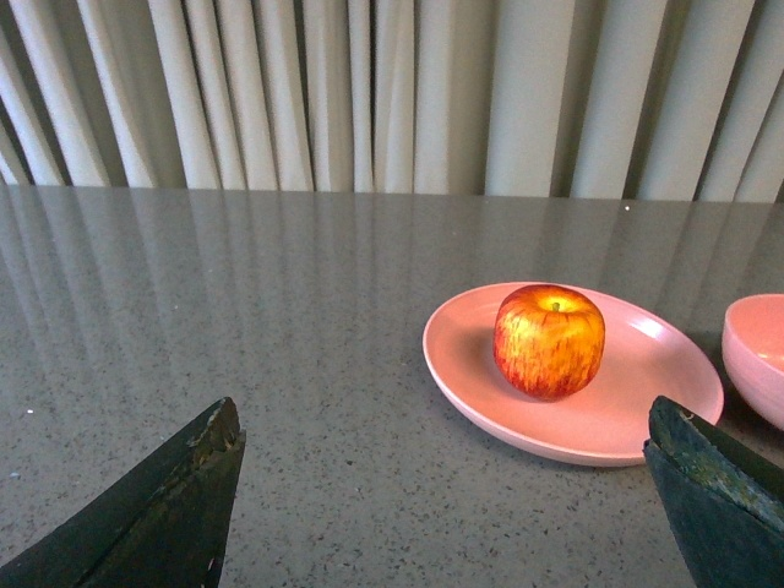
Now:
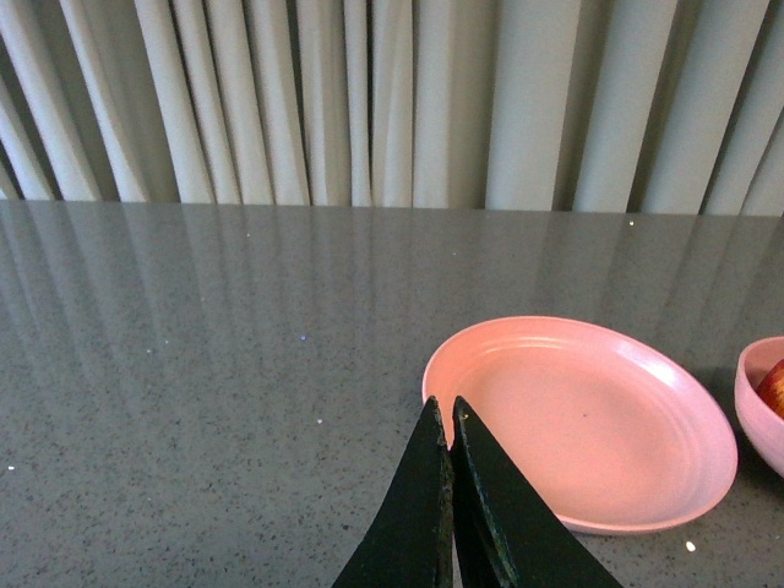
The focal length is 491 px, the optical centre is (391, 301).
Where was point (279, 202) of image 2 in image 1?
[284, 188]
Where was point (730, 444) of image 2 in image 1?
[716, 387]
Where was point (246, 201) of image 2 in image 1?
[252, 187]
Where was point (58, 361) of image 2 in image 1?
[72, 323]
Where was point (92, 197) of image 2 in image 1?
[101, 183]
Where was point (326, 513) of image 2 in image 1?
[331, 451]
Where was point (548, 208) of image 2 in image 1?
[545, 195]
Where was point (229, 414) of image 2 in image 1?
[237, 368]
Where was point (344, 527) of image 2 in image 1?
[348, 462]
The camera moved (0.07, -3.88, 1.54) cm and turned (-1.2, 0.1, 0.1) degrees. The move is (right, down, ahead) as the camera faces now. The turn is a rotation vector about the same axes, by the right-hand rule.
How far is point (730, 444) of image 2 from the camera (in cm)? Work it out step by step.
In image 1: (716, 387)
Lens distortion: small
Corrected for the turn = (716, 387) rotated by (1.2, -0.1, -0.1) degrees = (714, 376)
Disparity in y = 376 - 444 = -68 px
Pixels from centre = 376 - 301 = 75 px
Depth = (focal length * move down - pixels from centre * move ahead) / disparity = (491 * (-3.88) - 75 * 1.54) / (-68) = (-1905.08 - 115.5) / (-68) = -2020.58 / (-68) = 29.7 cm
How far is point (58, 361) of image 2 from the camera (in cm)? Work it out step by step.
In image 1: (72, 323)
Lens distortion: small
Corrected for the turn = (72, 323) rotated by (1.2, -0.1, -0.1) degrees = (71, 313)
Disparity in y = 313 - 361 = -48 px
Pixels from centre = 313 - 301 = 12 px
Depth = (focal length * move down - pixels from centre * move ahead) / disparity = (491 * (-3.88) - 12 * 1.54) / (-48) = (-1905.08 - 18.48) / (-48) = -1923.56 / (-48) = 40.1 cm
